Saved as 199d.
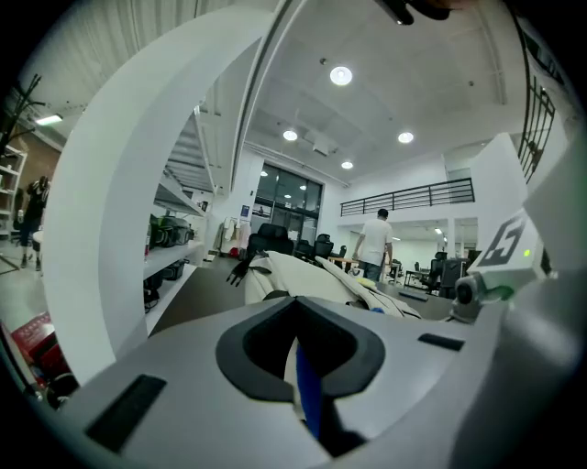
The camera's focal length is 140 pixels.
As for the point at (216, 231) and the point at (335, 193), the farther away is the point at (335, 193).
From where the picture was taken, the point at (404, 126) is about 3.49 m away.
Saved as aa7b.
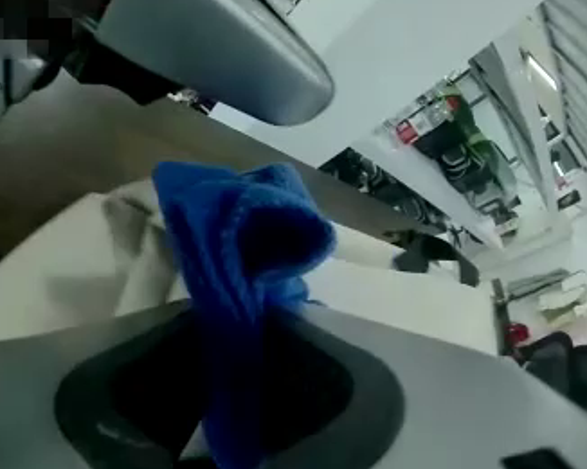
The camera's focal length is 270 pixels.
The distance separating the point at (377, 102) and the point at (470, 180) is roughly 0.99 m.
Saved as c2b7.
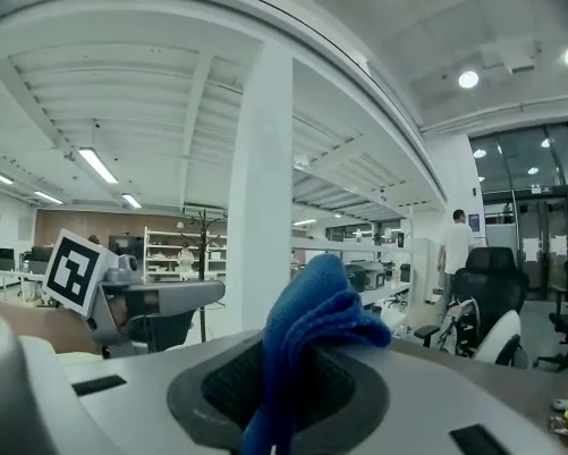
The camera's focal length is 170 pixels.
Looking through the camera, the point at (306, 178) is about 1.08 m away.
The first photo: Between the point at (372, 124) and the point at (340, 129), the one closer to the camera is the point at (372, 124).
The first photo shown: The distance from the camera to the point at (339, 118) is 4.20 m.
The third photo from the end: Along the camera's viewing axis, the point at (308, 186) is 6.87 m out.
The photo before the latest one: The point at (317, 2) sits 0.39 m from the camera.
